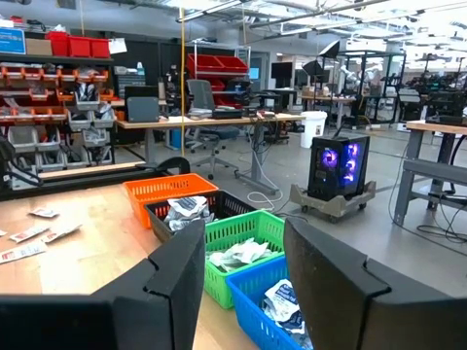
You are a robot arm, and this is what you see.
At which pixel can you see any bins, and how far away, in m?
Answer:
(240, 233), 0.47 m
